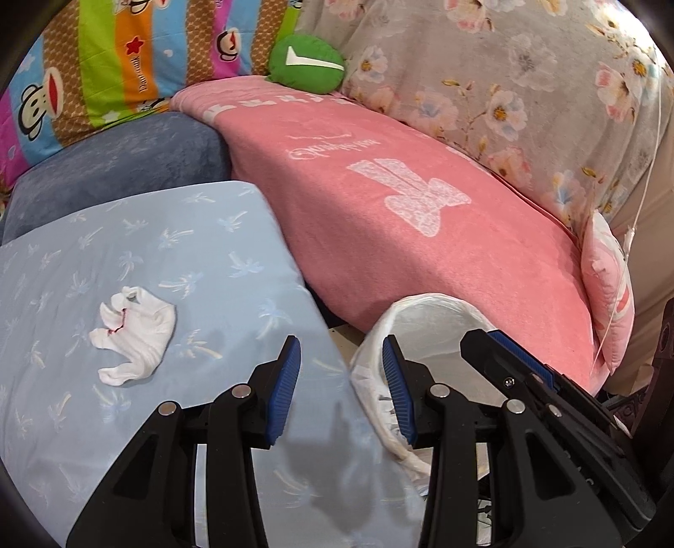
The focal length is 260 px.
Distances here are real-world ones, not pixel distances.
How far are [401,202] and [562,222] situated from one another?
729 mm

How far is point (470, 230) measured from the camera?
1.496 ft

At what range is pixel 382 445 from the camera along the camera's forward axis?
215 mm

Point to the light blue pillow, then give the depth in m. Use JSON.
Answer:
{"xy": [139, 261], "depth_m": 0.265}

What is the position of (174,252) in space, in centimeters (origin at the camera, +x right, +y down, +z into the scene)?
(-22.5, -3.1, 29.2)

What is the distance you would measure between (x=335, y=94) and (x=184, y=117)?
2.280 ft

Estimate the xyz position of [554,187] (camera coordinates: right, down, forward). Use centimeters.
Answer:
(72.7, -30.3, 62.9)

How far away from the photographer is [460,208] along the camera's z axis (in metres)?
0.500

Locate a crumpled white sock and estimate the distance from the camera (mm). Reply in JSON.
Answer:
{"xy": [133, 337], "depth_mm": 196}

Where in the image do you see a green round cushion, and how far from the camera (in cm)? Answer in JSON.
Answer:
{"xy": [306, 61], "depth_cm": 82.5}

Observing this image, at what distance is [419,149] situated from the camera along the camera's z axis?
0.685m

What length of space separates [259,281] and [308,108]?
663 millimetres

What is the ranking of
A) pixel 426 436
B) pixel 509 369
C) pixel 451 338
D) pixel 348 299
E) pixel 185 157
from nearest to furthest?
pixel 426 436
pixel 509 369
pixel 451 338
pixel 348 299
pixel 185 157

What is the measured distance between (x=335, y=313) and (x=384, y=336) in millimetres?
248

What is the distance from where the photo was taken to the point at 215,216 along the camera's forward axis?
356 millimetres

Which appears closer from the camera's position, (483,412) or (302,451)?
(483,412)

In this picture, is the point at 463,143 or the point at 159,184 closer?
the point at 159,184

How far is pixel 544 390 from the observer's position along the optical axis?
0.234 feet

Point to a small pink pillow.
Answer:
[611, 295]

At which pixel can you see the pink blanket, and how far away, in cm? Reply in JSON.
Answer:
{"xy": [421, 219], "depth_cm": 41.8}

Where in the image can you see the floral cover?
(527, 84)

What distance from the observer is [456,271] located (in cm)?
36.2

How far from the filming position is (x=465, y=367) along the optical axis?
38.2cm
